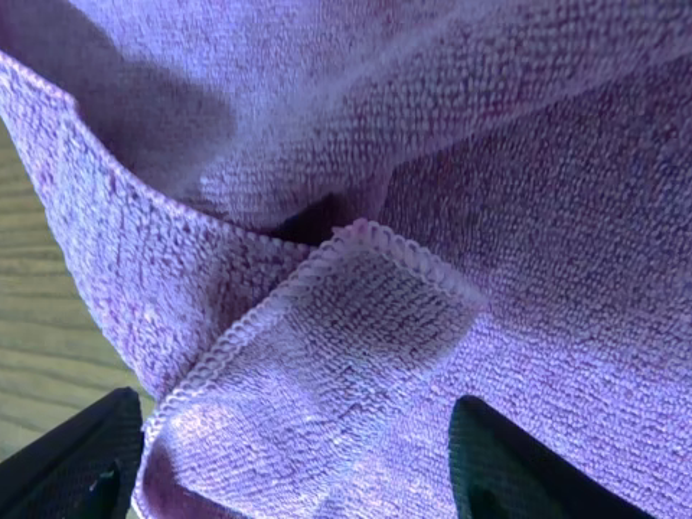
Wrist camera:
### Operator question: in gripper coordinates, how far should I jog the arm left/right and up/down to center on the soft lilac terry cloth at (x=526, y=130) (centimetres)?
5.2 cm right and 5.4 cm up

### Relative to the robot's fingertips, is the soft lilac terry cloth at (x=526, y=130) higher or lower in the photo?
Higher

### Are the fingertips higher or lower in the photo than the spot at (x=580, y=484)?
Higher

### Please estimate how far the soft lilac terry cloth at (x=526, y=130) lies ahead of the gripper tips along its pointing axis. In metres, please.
Approx. 0.036 m

